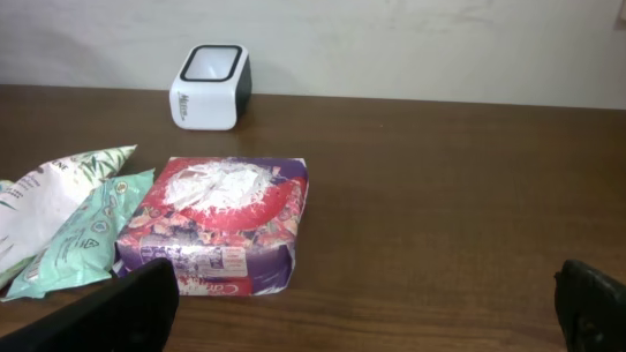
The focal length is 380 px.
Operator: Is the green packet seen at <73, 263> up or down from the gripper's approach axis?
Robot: down
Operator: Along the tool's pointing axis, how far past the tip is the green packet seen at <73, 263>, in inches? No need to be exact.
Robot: about 5 in
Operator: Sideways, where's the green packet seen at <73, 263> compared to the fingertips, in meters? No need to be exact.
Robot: 0.21 m to the left
